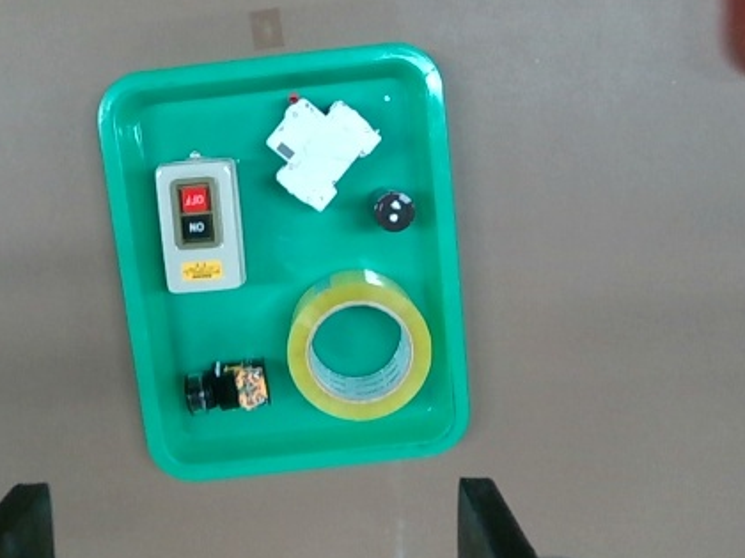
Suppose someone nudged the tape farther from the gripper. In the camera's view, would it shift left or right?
right
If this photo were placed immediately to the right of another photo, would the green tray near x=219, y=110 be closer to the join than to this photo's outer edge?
yes
